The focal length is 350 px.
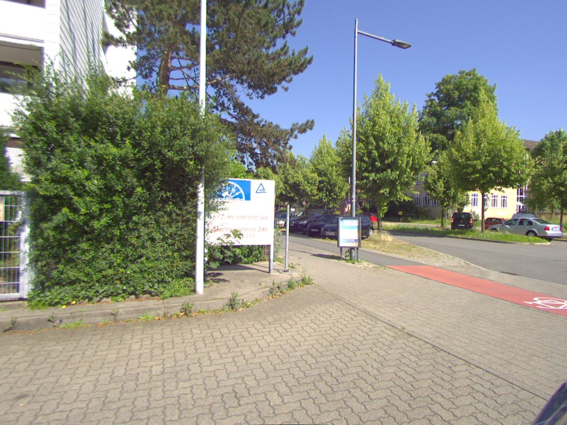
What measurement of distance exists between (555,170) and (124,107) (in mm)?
29168

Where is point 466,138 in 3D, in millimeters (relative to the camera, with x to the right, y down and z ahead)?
(11221, -4350, 21156)

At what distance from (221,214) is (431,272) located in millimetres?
5854

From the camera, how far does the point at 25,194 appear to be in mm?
4863

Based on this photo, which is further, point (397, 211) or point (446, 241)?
point (397, 211)

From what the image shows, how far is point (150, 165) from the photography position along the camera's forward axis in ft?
16.4

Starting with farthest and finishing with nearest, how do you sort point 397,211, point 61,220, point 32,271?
point 397,211, point 32,271, point 61,220

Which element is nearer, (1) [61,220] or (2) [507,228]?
(1) [61,220]

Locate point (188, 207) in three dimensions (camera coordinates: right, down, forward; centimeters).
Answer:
(-145, -8, 540)

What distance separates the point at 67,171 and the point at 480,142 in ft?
73.5

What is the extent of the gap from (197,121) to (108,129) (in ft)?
3.86

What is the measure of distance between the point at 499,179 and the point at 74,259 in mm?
22396

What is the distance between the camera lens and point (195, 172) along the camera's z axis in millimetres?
5194

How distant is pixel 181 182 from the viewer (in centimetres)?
534

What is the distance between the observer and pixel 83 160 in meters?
4.87

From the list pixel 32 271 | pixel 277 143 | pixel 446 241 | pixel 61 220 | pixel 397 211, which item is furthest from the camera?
pixel 397 211

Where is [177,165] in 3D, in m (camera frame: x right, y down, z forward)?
(-1.50, -0.64, 5.06)

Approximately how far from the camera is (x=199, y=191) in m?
5.63

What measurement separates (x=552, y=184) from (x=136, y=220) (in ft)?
91.6

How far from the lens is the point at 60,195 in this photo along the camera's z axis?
15.3ft

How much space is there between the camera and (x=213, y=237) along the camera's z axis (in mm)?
6988

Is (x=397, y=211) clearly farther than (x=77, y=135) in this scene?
Yes

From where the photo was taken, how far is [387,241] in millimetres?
18174
